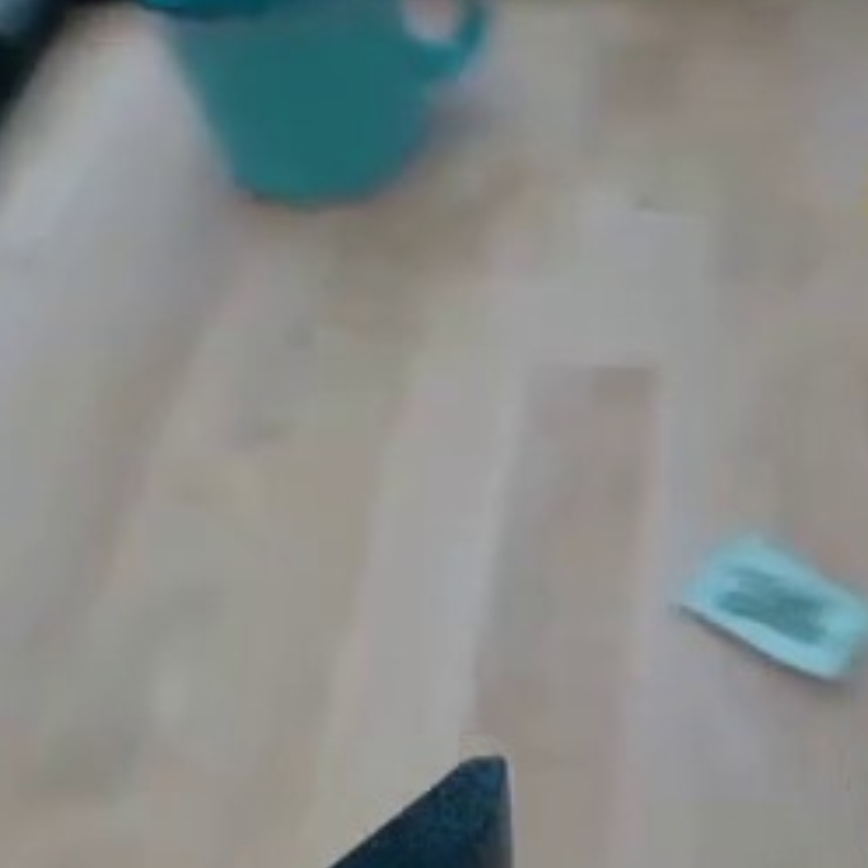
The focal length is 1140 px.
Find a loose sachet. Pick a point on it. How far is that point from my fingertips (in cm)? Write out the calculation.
Where the fingertips would meet: pixel (685, 792), depth: about 11.0 cm
Loose sachet: pixel (782, 607), depth: about 36.1 cm
Ahead = object depth - fingertip depth = 36.1 - 11.0 = 25.1 cm
Right of the fingertips: about 5.4 cm
Down from the fingertips: about -1.5 cm
Straight-line distance = sqrt(ahead^2 + right^2 + down^2) = sqrt(25.1^2 + 5.4^2 + (-1.5)^2) = 25.7 cm
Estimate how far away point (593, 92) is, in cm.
53.2
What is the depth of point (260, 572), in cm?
39.9
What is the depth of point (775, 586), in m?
0.366
